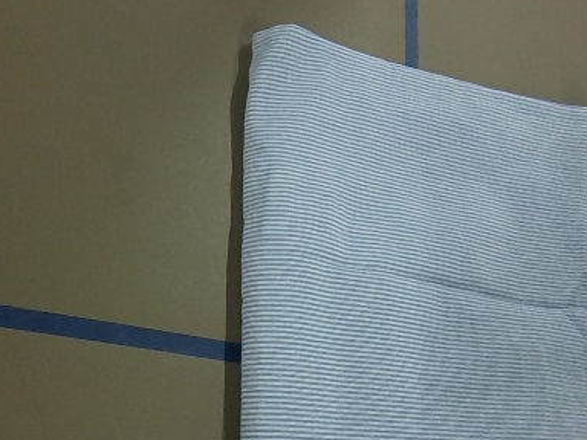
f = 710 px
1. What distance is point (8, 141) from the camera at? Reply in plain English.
Point (8, 141) sits 32.6cm from the camera.
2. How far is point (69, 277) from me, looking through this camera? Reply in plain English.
Point (69, 277) appears at a camera distance of 31.8cm.
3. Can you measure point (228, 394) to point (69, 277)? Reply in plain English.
The vector from point (228, 394) to point (69, 277) has a length of 9.4cm.
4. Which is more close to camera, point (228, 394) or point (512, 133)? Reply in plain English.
In the depth comparison of point (228, 394) and point (512, 133), the closer one is point (228, 394).
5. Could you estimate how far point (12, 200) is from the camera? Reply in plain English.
As far as I can tell, point (12, 200) is 31.7cm from the camera.
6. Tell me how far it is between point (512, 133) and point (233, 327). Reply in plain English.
The distance separating point (512, 133) and point (233, 327) is roughly 23.9cm.
